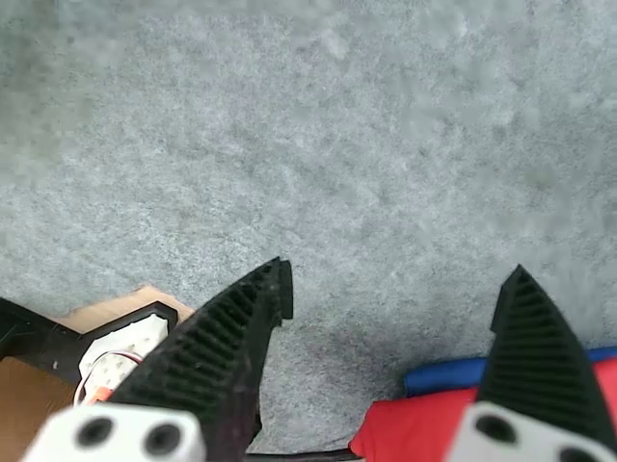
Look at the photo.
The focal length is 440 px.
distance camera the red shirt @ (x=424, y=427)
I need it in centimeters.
Roughly 22.0 cm from the viewpoint.
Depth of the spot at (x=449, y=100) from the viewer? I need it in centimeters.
That's 19.7 cm.
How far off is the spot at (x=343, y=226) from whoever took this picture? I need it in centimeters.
Maybe 22.9 cm.
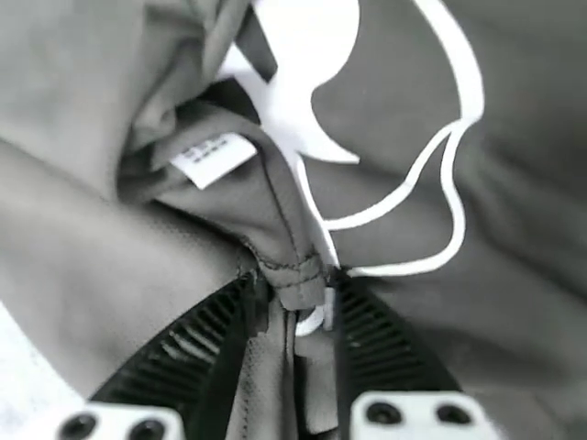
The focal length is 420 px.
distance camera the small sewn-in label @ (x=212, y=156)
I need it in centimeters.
Roughly 13.9 cm from the viewpoint.
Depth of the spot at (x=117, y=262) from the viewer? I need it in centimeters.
That's 17.1 cm.
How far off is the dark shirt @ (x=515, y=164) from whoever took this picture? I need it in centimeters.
Maybe 11.5 cm.
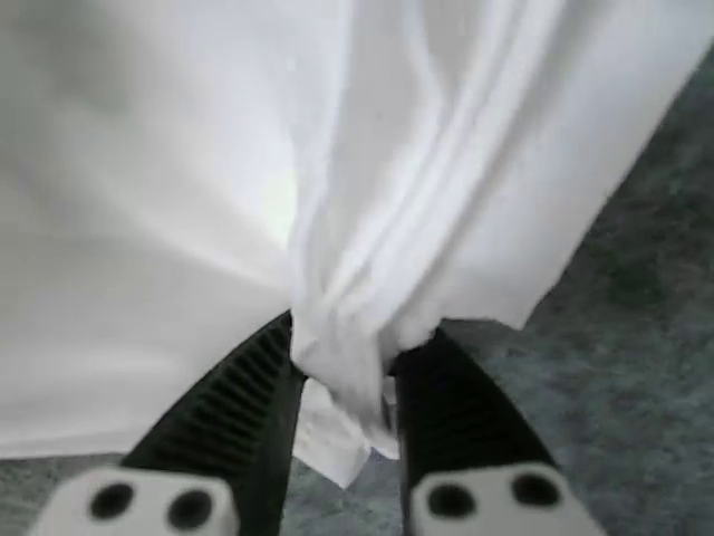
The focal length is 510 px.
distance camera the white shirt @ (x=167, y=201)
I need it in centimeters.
Roughly 10.7 cm from the viewpoint.
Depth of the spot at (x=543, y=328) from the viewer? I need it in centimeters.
That's 11.5 cm.
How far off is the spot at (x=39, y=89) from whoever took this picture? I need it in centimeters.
Maybe 9.5 cm.
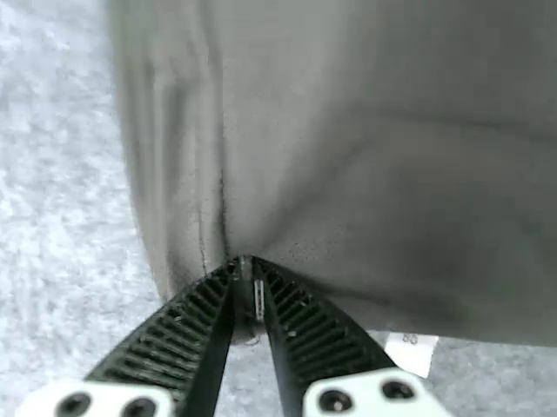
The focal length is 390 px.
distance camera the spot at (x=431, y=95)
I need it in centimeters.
Roughly 10.1 cm from the viewpoint.
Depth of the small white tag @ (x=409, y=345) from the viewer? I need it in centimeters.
That's 12.6 cm.
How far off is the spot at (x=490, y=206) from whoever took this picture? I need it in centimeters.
Maybe 10.9 cm.
